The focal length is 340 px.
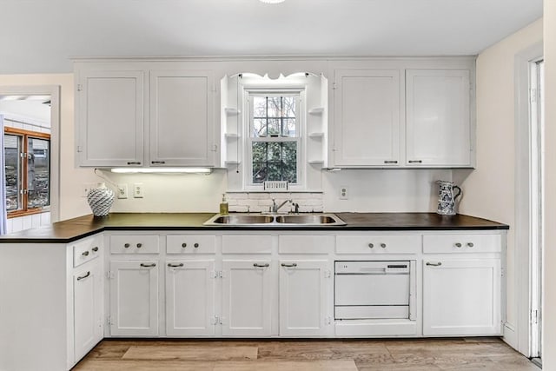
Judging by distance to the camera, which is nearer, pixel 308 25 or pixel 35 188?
pixel 308 25

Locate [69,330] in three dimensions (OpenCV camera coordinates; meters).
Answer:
(-1.29, 0.90, 2.08)

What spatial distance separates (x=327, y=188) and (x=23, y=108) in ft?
15.4

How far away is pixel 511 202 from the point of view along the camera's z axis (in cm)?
245

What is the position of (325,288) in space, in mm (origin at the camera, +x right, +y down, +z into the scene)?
(349, 755, 2477)

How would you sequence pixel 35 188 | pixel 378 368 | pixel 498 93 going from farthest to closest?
pixel 35 188 → pixel 498 93 → pixel 378 368

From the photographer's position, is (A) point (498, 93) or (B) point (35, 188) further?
(B) point (35, 188)

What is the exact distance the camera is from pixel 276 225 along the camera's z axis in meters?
2.49

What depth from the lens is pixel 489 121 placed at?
2.69 m

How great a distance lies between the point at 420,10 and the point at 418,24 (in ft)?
0.67

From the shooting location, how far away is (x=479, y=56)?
2.82 meters

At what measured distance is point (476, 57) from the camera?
112 inches

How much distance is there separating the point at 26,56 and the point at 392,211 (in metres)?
3.53

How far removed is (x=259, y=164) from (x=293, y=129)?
0.48 m

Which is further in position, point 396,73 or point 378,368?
point 396,73

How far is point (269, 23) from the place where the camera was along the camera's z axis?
2.27m

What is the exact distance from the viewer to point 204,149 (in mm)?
2846

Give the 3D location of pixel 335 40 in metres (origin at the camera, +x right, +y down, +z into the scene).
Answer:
(0.44, -1.10, 2.56)

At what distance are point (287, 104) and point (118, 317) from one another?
231 cm

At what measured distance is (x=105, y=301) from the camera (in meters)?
2.48

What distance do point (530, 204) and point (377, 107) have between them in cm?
132

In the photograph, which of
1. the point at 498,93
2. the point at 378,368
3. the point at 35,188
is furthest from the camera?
the point at 35,188

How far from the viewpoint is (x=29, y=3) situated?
6.70 ft
